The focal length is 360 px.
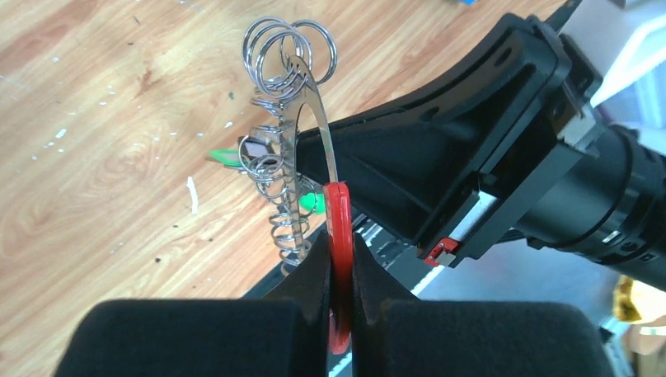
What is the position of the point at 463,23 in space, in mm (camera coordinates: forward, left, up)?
(381, -142, 179)

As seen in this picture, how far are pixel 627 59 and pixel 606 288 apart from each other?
645 mm

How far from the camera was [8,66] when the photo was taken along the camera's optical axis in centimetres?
26.1

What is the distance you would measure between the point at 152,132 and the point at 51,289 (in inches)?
6.20

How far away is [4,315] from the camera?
11.60 inches

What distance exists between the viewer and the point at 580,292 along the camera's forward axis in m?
0.563

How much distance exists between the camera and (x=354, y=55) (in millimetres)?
347

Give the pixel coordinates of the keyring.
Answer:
(314, 116)

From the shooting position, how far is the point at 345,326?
10.2 centimetres

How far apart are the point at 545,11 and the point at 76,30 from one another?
0.476m

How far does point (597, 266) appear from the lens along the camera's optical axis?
1.853 ft

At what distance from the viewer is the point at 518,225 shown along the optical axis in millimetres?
150

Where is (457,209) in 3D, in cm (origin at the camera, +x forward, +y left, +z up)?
(14.2, -5.1, -0.8)

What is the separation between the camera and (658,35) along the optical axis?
0.329 ft

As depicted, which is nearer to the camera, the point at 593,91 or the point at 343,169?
the point at 593,91

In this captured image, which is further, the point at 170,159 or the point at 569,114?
the point at 170,159

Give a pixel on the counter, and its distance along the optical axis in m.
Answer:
[89, 158], 0.291 m

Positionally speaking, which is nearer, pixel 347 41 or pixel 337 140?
pixel 337 140

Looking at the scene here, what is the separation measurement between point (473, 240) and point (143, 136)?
0.274 metres
